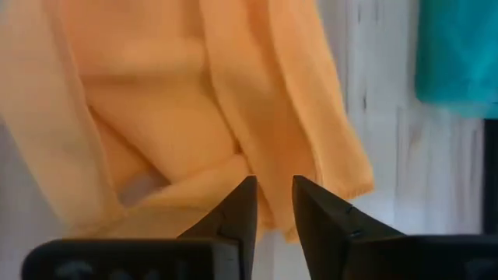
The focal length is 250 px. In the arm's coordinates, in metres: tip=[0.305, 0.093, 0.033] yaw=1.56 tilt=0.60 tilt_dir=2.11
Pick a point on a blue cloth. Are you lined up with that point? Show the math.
Blue cloth: pixel (457, 54)
Spot straight below the gripper: (236, 171)
Error right in the image: about 0.228 m
Error up in the image: about 0.094 m
Image right, in the arm's axes = (cos(yaw), sin(yaw)) = (cos(1.56), sin(1.56)) = (0.011, 1.000)
Image up, in the arm's axes = (-sin(yaw), cos(yaw)) = (-1.000, 0.011)
Move = error right * image right + error up * image up = 0.228 * (0.011, 1.000) + 0.094 * (-1.000, 0.011) = (-0.091, 0.229) m
New position = tip + move = (0.305, 0.093) + (-0.091, 0.229) = (0.214, 0.322) m
Distance to move = sqrt((-0.091)^2 + 0.229^2) = 0.246 m
Lined up (within 0.02 m)? 0.246 >= 0.02, so no
